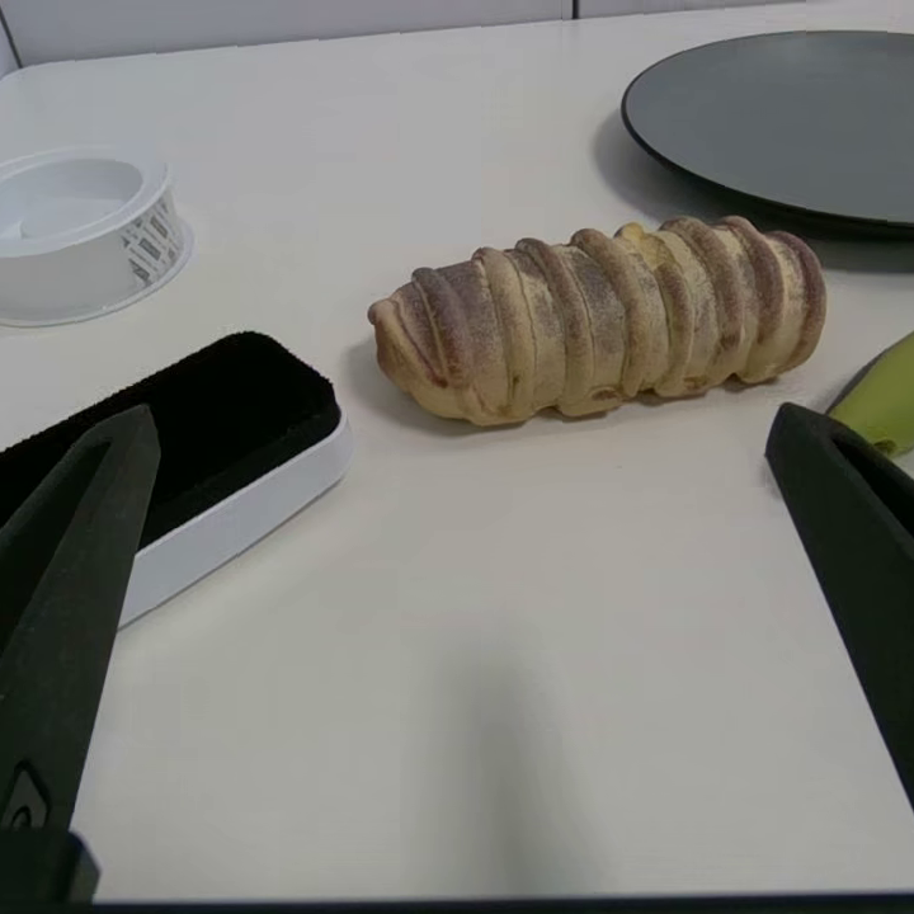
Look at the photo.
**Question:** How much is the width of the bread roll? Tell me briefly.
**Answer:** It's about 5.9 cm across.

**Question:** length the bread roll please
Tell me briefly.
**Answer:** 14.3 cm or so.

